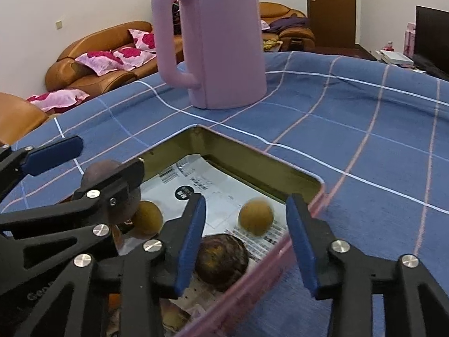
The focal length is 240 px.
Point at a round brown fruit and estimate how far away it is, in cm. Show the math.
Position in the image: (255, 218)
Opposite edges: (247, 230), (266, 200)
Size in the image = √((266 − 247)² + (230 − 200)²) = 36 px
True size ≈ 2.8 cm
Distance from the camera = focal length × true size / size in the image = 240 × 2.8 / 36 = 18.7 cm
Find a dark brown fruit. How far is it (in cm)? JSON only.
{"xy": [222, 255], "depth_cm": 13.6}
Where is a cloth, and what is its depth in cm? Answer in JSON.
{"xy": [292, 21], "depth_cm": 316.4}
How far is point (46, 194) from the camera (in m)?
0.215
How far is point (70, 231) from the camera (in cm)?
7.4
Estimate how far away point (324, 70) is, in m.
0.374
